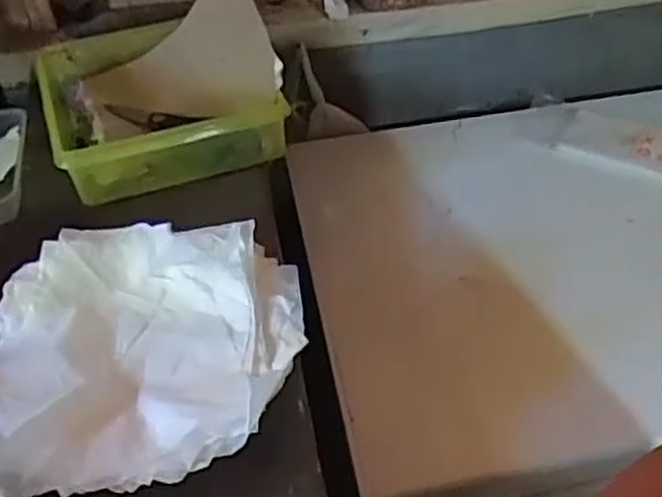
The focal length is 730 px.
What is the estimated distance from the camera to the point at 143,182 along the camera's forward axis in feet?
2.577

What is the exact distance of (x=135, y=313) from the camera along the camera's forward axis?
604 millimetres

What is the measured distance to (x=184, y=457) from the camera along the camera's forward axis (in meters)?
0.498

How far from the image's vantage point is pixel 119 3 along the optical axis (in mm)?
972

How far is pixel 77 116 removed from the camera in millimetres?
904

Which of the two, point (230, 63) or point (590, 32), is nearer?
point (230, 63)

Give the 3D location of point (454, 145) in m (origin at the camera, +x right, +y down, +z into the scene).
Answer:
(0.163, -0.134, 0.958)

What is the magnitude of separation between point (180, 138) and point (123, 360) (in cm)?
26.2

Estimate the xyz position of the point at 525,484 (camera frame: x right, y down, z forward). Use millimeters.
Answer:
(173, 210, 638)

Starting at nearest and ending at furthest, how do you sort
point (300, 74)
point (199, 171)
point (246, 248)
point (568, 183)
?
point (246, 248)
point (199, 171)
point (568, 183)
point (300, 74)

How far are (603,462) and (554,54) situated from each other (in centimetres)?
61.7

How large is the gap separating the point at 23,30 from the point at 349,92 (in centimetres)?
41.0

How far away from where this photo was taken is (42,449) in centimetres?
49.4

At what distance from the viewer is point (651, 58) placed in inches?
41.57

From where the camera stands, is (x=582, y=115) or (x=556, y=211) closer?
(x=556, y=211)

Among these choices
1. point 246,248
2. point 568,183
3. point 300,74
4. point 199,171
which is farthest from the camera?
point 300,74

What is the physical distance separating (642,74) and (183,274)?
79.2cm

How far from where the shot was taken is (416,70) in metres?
1.022

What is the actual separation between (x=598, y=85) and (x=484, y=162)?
0.939 feet

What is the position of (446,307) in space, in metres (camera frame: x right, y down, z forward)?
(0.121, 0.062, 0.756)

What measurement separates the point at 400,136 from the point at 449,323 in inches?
14.61

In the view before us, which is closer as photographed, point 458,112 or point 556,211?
point 556,211

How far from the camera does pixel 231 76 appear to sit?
35.61 inches
